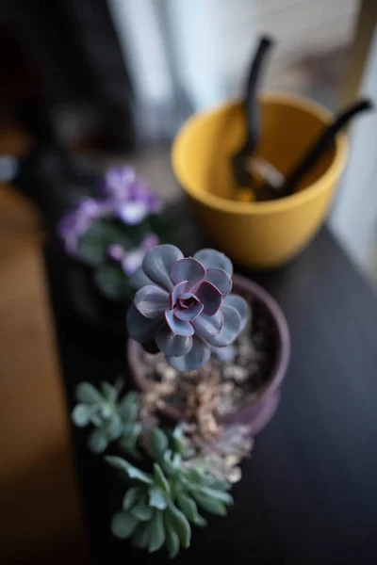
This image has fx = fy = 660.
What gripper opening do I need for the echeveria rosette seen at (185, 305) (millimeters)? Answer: I'd put it at 68 millimeters.
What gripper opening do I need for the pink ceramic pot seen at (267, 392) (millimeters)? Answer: I'd put it at 101 millimeters.
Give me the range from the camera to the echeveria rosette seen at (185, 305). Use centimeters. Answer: Approximately 36.2 centimeters.
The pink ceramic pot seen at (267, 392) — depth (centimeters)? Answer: Roughly 43.0 centimeters.
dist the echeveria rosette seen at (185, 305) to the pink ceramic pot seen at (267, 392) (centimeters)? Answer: Around 10.4 centimeters.
